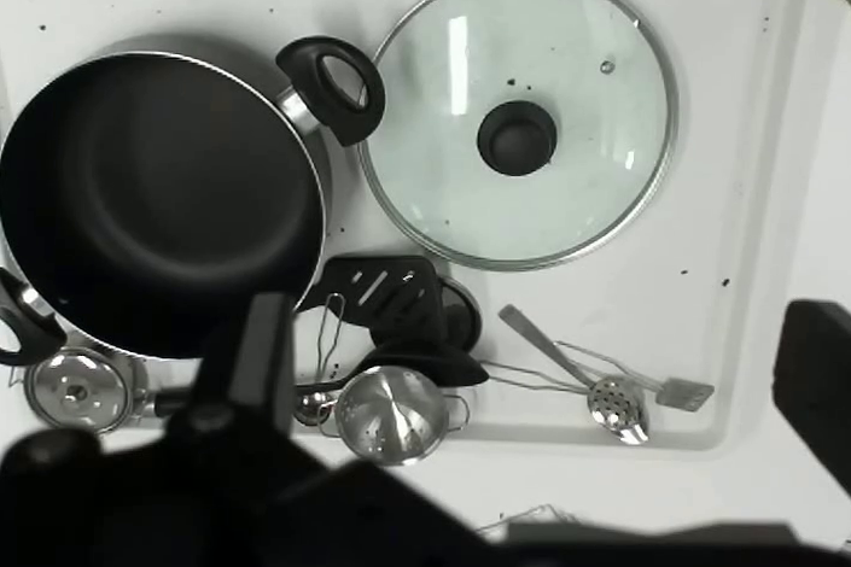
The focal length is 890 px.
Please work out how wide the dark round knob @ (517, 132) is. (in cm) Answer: 6.1 centimeters
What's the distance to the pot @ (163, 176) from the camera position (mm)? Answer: 758 millimeters
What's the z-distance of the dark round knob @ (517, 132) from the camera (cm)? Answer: 67.7 centimeters
